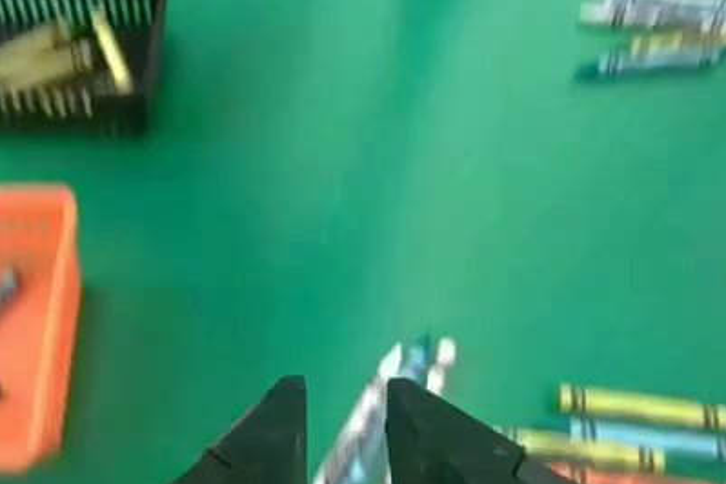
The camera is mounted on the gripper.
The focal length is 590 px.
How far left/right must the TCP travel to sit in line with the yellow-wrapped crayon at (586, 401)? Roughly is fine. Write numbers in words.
Right by twelve centimetres.
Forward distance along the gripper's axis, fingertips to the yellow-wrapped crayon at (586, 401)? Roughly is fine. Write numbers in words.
Fourteen centimetres.
